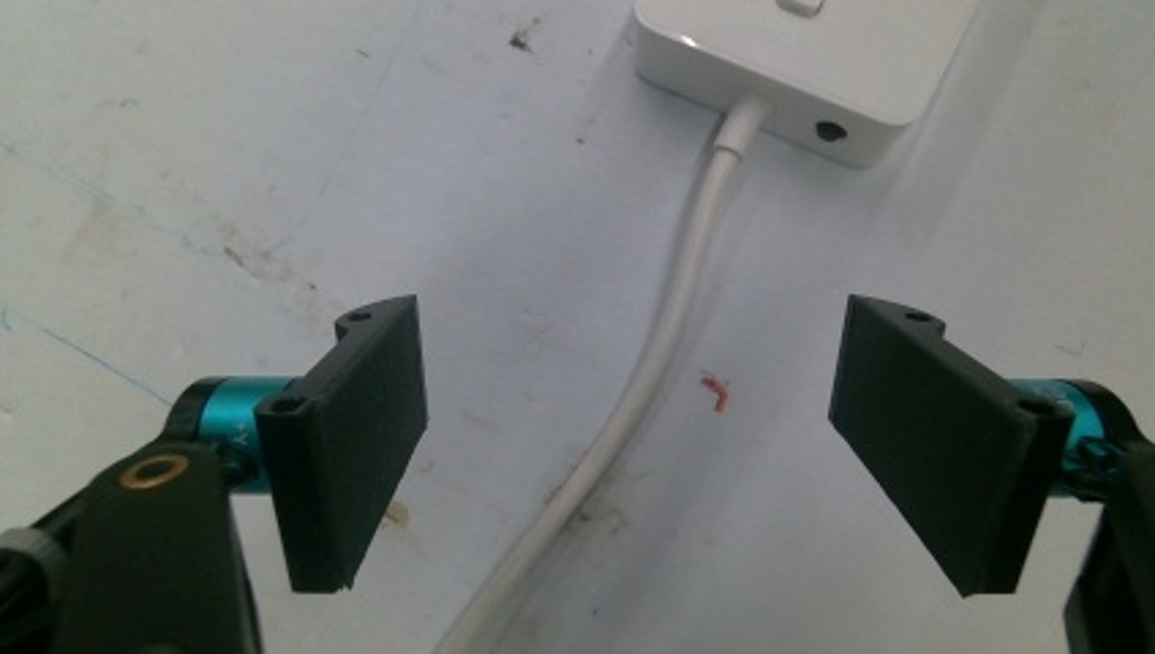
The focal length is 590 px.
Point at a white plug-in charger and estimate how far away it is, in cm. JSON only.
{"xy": [843, 61], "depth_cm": 16.0}
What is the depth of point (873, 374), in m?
0.10
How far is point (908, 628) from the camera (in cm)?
16.7
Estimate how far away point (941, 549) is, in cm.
8.2
